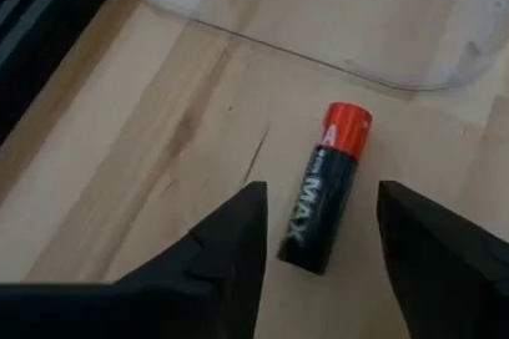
Prompt: What's the left-right and up-down distance between where the gripper is pointing and the battery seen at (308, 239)? Measure in centimetres. Leave out the unit. Use signs: + is right and down.
Response: [-0.3, +1.1]

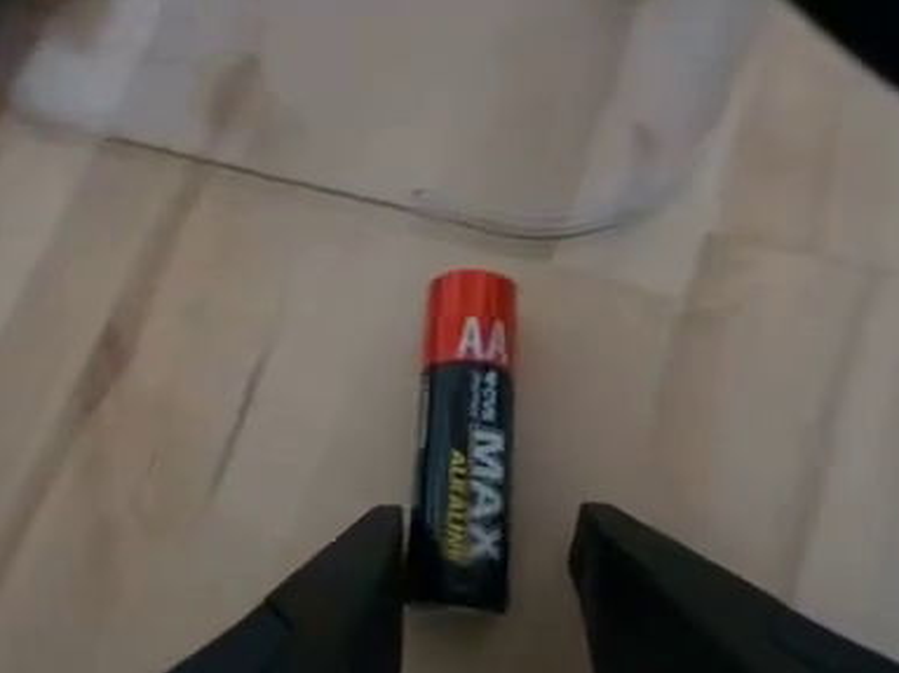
Prompt: What's the left-right and up-down distance between where the gripper is pointing and the battery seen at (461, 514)? Measure in centimetres. Leave out the unit. Use signs: + is right and down.
Response: [-0.4, -0.7]

